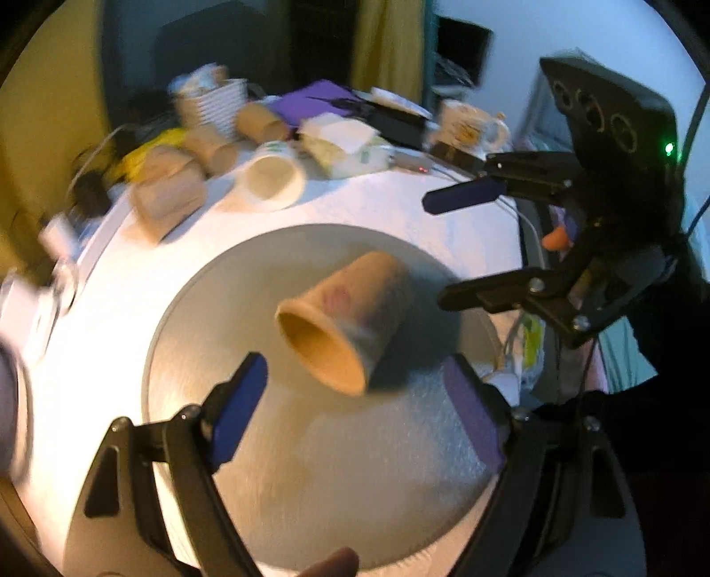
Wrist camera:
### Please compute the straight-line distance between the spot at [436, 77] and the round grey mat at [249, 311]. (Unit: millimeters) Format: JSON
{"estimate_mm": 1421}

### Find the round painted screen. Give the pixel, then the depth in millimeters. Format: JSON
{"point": null, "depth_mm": null}

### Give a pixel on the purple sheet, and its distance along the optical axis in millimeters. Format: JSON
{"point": [311, 100], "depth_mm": 453}

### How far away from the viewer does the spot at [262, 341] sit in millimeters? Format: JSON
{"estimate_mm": 206}

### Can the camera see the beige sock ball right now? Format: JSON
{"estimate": false}

